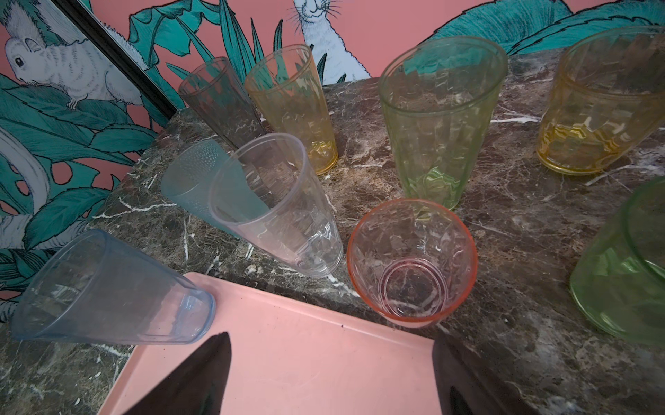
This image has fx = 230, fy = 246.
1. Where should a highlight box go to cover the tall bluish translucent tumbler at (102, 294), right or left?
left
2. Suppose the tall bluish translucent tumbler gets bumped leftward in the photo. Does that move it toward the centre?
no
